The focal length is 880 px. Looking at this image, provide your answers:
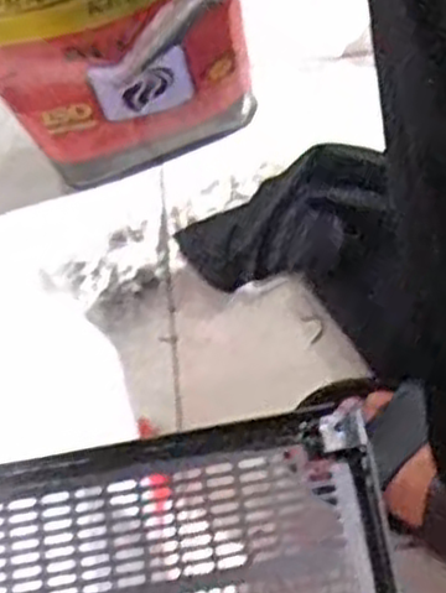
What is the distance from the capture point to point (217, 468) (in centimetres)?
34.1

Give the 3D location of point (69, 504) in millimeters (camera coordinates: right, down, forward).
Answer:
(-57, 79, 342)

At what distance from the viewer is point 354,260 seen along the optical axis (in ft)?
2.105

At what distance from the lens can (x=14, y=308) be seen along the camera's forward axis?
68.4 centimetres

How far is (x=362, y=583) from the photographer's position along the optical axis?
1.057 ft

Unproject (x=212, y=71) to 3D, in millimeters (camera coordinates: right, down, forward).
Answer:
(-6, -159, 632)

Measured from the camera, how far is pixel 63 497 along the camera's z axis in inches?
13.53

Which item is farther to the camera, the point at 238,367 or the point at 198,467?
the point at 238,367

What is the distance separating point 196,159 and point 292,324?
0.155 metres

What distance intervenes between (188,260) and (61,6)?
0.730ft

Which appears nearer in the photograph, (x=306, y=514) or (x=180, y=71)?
(x=306, y=514)

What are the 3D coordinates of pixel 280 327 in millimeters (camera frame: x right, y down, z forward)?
(43, 23, 657)

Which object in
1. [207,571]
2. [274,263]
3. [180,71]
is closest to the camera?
[207,571]

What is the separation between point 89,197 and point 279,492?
0.417 meters

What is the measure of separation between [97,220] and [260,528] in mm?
410

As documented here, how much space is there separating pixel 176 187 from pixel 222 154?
4.6 cm

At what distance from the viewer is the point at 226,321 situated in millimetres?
658

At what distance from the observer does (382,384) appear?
62.4 cm

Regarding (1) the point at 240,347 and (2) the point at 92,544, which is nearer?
(2) the point at 92,544

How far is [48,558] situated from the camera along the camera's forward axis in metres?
0.336

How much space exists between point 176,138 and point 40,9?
7.61 inches

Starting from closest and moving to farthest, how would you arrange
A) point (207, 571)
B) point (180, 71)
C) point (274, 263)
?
point (207, 571)
point (180, 71)
point (274, 263)

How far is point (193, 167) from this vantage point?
70.0 cm
